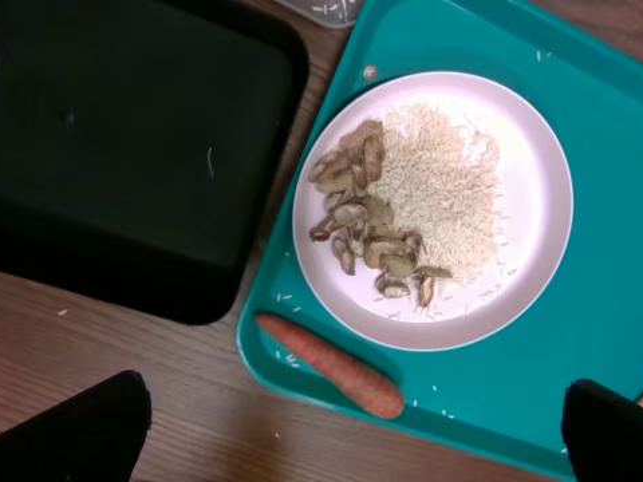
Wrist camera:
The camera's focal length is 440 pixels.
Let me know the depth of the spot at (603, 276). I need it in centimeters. 31.3
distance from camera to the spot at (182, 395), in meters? 0.335
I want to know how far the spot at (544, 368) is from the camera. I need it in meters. 0.333
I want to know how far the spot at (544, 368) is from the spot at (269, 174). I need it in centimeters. 26.1
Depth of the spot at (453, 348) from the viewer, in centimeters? 32.7
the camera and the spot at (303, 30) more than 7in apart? Yes.
